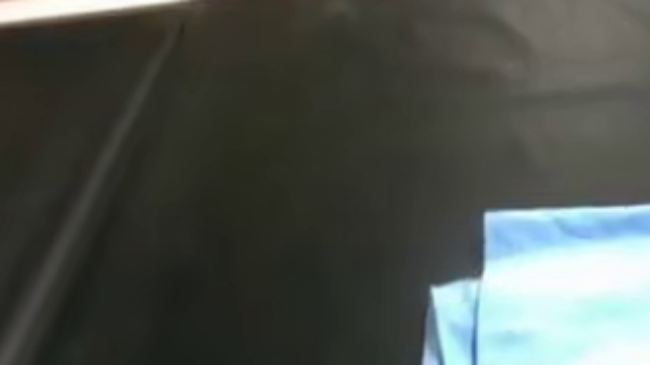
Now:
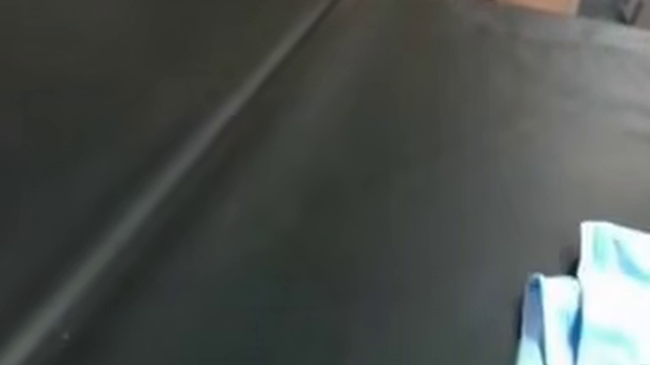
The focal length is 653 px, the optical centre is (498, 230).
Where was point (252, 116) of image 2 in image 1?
[109, 212]
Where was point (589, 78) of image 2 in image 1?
[455, 43]
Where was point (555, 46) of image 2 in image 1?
[414, 17]
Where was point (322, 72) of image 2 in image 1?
[174, 133]
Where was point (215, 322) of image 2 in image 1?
out of view
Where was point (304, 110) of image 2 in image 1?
[160, 187]
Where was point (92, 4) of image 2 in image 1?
out of view
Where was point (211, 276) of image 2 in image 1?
out of view
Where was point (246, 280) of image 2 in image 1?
out of view
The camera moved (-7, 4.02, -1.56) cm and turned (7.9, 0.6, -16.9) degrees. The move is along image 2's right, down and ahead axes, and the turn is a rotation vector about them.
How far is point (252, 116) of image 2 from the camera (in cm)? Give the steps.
In image 1: (109, 212)
Lens distortion: small
Corrected for the turn = (109, 212) rotated by (-7.9, -0.6, 16.9) degrees = (111, 187)
Parallax in x = 111 - 252 = -141 px
Pixels from centre = 111 - 498 = -387 px
Depth = (focal length * move right - pixels from centre * move ahead) / parallax = (653 * (-7) - (-387) * (-1.56)) / (-141) = (-4571 - 603.72) / (-141) = -5174.72 / (-141) = 36.7 cm
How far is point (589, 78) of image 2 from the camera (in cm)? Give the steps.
In image 1: (455, 43)
Lens distortion: small
Corrected for the turn = (455, 43) rotated by (-7.9, -0.6, 16.9) degrees = (491, 131)
Parallax in x = 491 - 589 = -98 px
Pixels from centre = 491 - 498 = -7 px
Depth = (focal length * move right - pixels from centre * move ahead) / parallax = (653 * (-7) - (-7) * (-1.56)) / (-98) = (-4571 - 10.92) / (-98) = -4581.92 / (-98) = 46.8 cm
